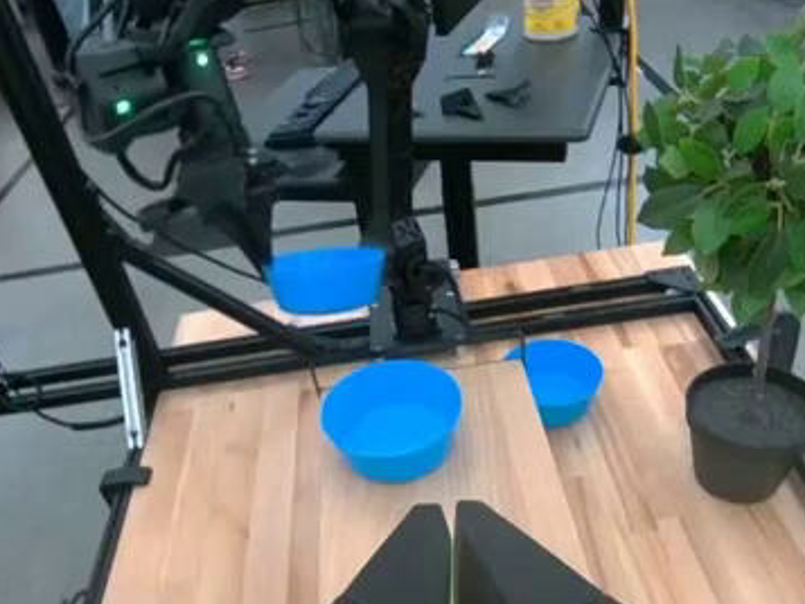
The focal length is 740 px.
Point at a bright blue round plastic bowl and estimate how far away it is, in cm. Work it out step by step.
Location: (395, 404)
Edges: (321, 421), (456, 421)
Apparent span = 456 - 321 = 135 px
Real span: about 11.3 cm
Distance = focal length * real span / apparent span = 740 * 11.3 / 135 = 61.9 cm
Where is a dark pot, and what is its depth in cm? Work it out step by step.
Location: (752, 445)
Edges: (755, 393), (755, 501)
Apparent span = 501 - 393 = 108 px
Real span: about 10.4 cm
Distance = focal length * real span / apparent span = 740 * 10.4 / 108 = 71.3 cm
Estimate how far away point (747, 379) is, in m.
0.718
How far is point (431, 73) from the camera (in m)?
1.339
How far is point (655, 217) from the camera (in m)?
0.516
